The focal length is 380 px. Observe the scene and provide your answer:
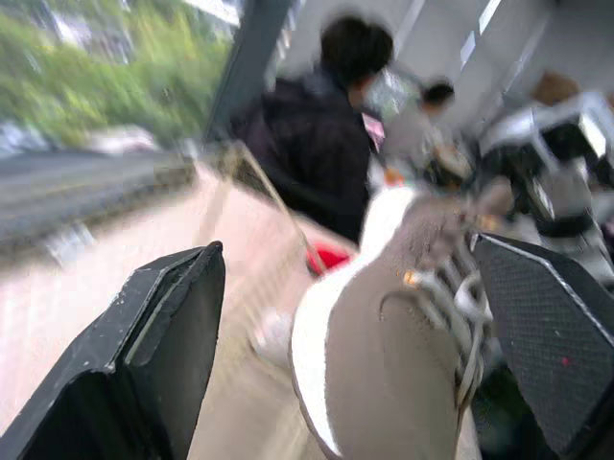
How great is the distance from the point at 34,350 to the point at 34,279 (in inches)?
3.69

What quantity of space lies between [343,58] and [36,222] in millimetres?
790

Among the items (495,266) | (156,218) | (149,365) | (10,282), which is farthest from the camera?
(156,218)

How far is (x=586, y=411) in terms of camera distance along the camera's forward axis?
6.4 cm

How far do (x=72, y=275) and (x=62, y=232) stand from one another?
0.217 feet

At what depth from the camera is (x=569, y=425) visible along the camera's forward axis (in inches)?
2.64

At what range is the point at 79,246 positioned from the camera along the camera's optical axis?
44.0 centimetres

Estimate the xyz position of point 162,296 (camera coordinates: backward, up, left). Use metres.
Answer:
(-0.070, -0.013, 0.028)

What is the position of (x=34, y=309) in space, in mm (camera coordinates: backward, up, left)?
(-352, -78, 263)

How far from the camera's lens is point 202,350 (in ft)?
0.27

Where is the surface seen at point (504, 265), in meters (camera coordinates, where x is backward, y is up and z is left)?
(-0.089, -0.009, -0.045)

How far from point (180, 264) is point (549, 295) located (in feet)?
0.24

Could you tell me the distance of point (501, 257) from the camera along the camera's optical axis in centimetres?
9.0

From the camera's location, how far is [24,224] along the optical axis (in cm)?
41.6

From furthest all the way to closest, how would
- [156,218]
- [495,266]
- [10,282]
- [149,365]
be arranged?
1. [156,218]
2. [10,282]
3. [495,266]
4. [149,365]

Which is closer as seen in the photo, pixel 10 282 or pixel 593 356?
pixel 593 356

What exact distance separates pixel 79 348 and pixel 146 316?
1.1 cm

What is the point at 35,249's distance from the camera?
1.304 feet

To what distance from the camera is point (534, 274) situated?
0.248 feet

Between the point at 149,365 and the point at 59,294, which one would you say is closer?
the point at 149,365

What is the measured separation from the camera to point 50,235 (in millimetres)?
426
